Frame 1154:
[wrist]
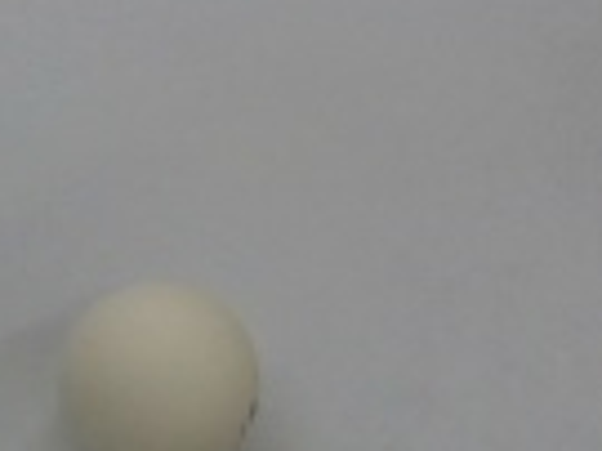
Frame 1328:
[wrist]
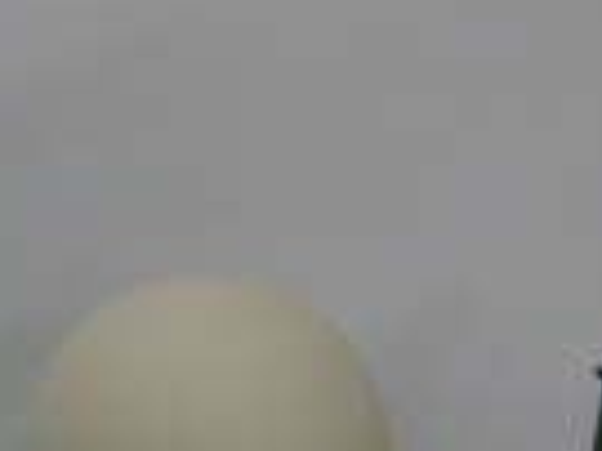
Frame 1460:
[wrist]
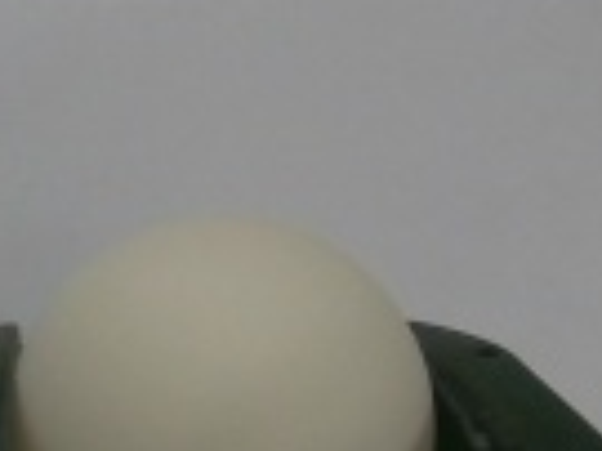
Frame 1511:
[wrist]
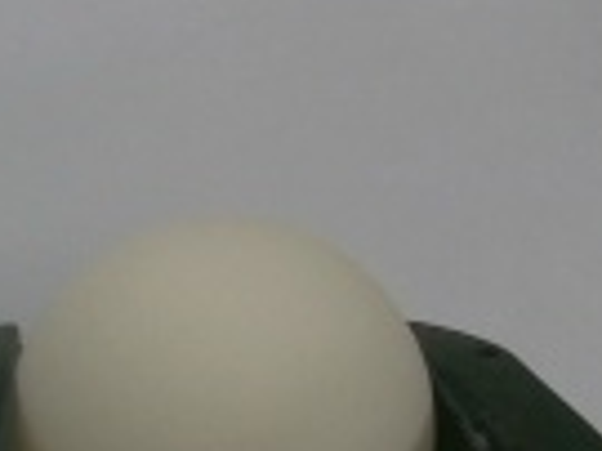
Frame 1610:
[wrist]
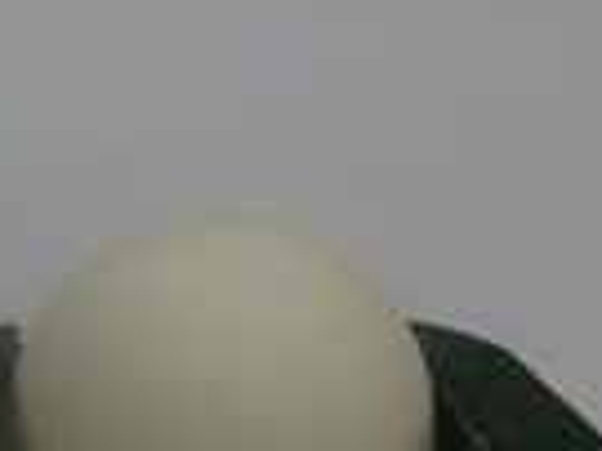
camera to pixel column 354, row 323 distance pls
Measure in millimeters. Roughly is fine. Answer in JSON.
{"estimate_mm": 78}
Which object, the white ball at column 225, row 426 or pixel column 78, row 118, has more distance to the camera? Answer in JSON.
{"estimate": "pixel column 78, row 118"}
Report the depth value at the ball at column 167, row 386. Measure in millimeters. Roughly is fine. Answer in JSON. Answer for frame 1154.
{"estimate_mm": 173}
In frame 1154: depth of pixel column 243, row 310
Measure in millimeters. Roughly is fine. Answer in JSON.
{"estimate_mm": 234}
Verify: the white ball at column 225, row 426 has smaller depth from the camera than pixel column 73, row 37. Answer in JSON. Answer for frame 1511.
{"estimate": true}
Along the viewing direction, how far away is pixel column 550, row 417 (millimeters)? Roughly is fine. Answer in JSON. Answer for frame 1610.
{"estimate_mm": 75}
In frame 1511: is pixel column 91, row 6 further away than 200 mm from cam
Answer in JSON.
{"estimate": true}
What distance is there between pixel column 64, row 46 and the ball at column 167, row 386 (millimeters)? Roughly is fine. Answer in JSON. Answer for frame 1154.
{"estimate_mm": 146}
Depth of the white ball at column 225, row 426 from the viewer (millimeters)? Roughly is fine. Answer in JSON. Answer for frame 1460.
{"estimate_mm": 68}
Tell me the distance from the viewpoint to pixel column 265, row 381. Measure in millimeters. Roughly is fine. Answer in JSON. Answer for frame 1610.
{"estimate_mm": 71}
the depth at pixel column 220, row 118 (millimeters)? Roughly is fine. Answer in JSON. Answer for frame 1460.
{"estimate_mm": 211}
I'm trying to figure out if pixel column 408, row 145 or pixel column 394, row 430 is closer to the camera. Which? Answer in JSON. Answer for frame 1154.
{"estimate": "pixel column 394, row 430"}
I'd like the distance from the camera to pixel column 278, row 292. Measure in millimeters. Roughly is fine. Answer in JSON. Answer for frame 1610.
{"estimate_mm": 76}
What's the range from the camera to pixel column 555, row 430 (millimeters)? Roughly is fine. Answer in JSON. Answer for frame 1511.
{"estimate_mm": 73}
